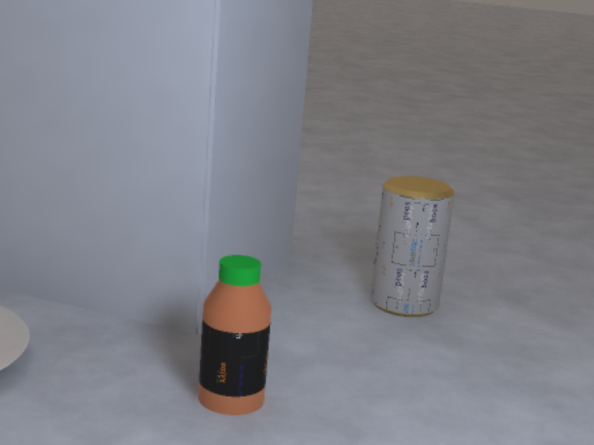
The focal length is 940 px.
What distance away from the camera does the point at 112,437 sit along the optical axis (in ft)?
2.102

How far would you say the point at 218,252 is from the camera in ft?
2.695

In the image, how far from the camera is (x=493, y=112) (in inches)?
79.07

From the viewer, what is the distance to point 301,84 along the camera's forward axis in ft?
3.173

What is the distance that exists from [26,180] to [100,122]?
9.8 centimetres

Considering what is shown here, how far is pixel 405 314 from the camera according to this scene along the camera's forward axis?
2.920 feet

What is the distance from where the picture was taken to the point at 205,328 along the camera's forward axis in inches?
26.69

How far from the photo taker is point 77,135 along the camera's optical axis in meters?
0.802

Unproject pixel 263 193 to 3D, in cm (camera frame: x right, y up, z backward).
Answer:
(-3.2, 2.8, -91.2)

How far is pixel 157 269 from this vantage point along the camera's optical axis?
0.810 meters

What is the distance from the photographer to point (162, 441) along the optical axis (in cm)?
64.2

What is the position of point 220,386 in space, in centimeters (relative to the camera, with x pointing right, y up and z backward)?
(-5.5, -11.9, -68.0)

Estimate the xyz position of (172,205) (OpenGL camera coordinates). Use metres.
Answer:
(-0.105, 0.014, -0.790)
